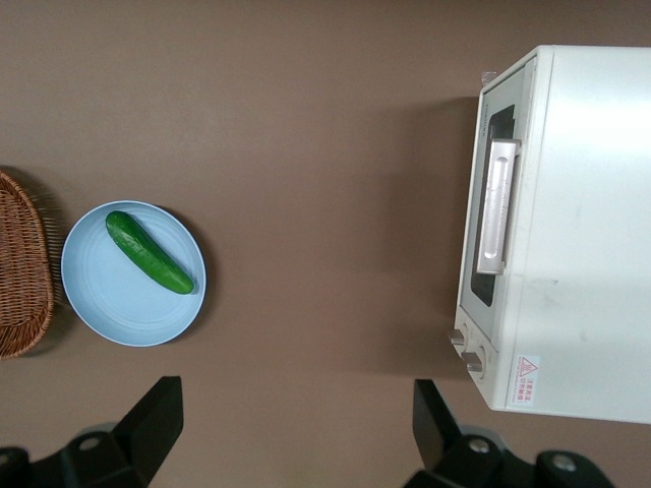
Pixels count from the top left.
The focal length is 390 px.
Query: Next: depth of the closed door at x=478, y=295 minus depth of the handle at x=495, y=207. In meters, please.
Result: 0.078 m
Query: Would you say the spot at x=310, y=130 sits under 0.4 m away from the camera? Answer yes or no.
Result: no
Query: Distance of the oven at x=580, y=234 relative to the handle at x=495, y=207? In meters, please.
Result: 0.079 m
Query: camera to the spot at x=451, y=401 distance pls
In meters, please.
Result: 0.617 m
Query: Estimate the camera's range to the oven at x=580, y=234. In meters, please.
Result: 0.366 m
Query: Now determine: the spot at x=519, y=121 or the spot at x=78, y=39, which is farther from the camera?
Result: the spot at x=78, y=39
Query: Estimate the distance that separates the spot at x=634, y=314 and the closed door at x=478, y=295. In meters, please.
Result: 0.148 m
Query: What is the Euclidean distance between the spot at x=78, y=39 and the spot at x=519, y=121? In meters, please.
Result: 0.605 m
